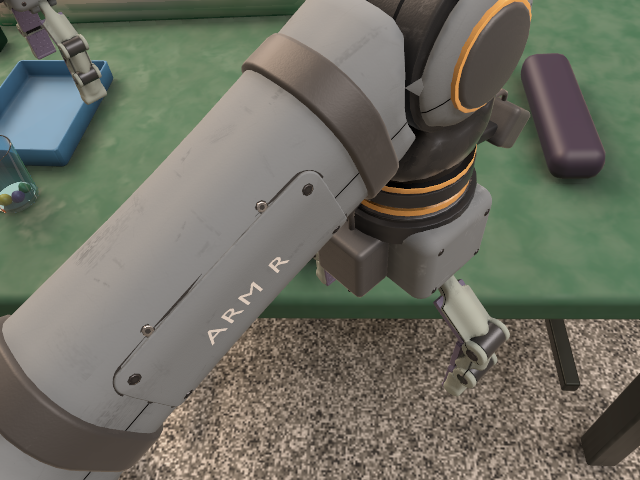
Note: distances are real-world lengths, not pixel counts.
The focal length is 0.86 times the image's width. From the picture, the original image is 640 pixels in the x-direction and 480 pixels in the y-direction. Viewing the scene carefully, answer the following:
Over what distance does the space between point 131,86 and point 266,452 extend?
92.8 centimetres

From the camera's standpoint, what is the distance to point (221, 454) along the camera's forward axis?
1.389 metres

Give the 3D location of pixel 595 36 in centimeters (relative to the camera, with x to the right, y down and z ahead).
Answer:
(46.7, -34.5, 94.0)

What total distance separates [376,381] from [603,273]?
91.6 cm

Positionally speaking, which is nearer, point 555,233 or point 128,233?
point 128,233

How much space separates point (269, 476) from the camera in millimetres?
1349

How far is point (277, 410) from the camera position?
145.0 cm

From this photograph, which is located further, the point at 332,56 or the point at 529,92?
the point at 529,92

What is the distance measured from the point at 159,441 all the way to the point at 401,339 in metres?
0.695

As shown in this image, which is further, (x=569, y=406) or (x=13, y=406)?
(x=569, y=406)

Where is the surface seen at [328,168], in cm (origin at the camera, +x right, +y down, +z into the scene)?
(0.3, -2.3, 17.7)

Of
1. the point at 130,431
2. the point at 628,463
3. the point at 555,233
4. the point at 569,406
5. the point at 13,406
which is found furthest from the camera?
the point at 569,406

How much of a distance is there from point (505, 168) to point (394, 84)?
0.635 m

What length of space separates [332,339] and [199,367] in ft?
4.594

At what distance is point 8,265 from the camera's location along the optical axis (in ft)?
2.347

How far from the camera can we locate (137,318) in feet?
0.538

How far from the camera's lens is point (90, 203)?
2.540 feet

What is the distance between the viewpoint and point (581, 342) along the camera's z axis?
151.2cm

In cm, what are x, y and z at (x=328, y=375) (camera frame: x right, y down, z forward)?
(2.3, 36.7, 150.1)

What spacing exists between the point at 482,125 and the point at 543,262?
0.486 meters

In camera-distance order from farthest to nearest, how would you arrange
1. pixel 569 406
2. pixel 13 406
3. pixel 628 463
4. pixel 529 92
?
1. pixel 569 406
2. pixel 628 463
3. pixel 529 92
4. pixel 13 406

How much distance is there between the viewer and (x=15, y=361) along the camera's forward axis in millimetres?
163

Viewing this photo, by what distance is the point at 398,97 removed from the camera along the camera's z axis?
179 millimetres
